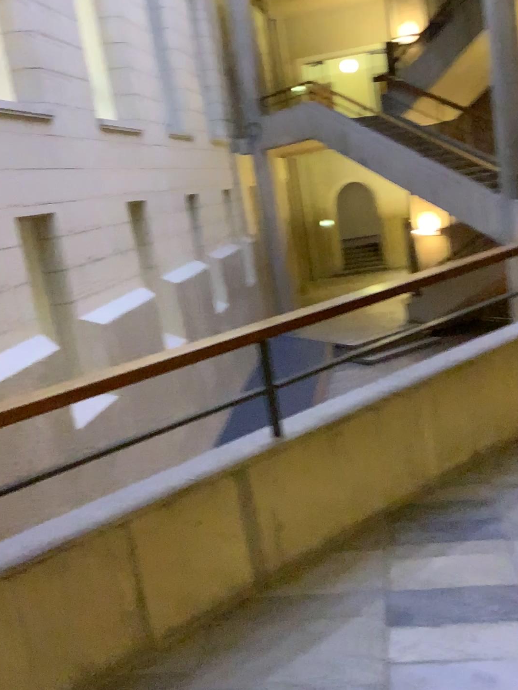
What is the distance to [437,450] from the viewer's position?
351 centimetres

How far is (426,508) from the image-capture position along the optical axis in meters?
3.21

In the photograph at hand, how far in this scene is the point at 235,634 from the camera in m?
2.51

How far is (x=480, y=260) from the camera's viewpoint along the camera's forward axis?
376cm

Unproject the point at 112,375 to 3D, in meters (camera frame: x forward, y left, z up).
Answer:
(2.44, 0.46, -0.10)

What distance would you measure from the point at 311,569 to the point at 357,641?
503 mm

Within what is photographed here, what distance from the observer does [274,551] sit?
2895 millimetres

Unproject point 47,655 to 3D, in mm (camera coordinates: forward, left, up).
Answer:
(2316, 635, -936)

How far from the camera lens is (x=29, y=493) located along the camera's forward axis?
238 centimetres

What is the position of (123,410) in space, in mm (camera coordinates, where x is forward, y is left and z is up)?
(2517, 443, -216)

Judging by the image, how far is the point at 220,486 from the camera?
273 centimetres

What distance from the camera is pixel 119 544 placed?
97.2 inches

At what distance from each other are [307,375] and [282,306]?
361 mm

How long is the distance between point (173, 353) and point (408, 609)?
1.15m

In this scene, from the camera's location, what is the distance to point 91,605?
241 centimetres

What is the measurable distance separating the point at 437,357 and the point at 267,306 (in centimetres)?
97
